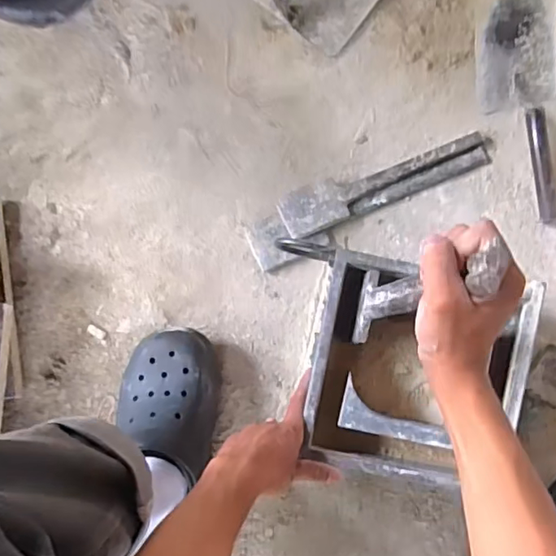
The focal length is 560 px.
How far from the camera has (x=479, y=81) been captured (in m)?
0.76

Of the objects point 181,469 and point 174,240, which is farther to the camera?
point 174,240

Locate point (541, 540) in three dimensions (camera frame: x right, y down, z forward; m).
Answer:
(0.169, 0.167, 0.315)

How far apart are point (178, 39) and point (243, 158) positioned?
18.1cm

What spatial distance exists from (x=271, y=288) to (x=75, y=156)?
31.0 cm

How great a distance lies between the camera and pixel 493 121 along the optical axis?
757mm

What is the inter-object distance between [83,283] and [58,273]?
0.03m

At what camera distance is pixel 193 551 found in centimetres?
33.3

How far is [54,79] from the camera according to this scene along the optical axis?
0.83 meters

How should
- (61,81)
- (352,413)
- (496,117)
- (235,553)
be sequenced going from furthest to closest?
(61,81) → (496,117) → (235,553) → (352,413)

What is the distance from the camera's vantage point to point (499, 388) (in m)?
0.60

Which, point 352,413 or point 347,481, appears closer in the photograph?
point 352,413

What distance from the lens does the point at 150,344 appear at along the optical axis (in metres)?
0.68

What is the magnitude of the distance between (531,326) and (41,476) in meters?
0.48

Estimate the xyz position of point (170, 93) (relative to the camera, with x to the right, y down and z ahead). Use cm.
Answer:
(-13.3, -23.0, 81.7)

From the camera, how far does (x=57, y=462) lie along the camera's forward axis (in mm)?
426

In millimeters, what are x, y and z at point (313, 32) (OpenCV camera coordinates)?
(54, -311, 811)

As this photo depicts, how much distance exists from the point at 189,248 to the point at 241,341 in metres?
0.14

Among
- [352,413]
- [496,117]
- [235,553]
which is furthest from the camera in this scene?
[496,117]

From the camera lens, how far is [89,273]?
765 millimetres

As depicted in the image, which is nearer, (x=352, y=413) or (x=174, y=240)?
(x=352, y=413)

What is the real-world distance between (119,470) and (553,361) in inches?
20.71

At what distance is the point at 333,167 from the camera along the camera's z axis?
76.9 centimetres
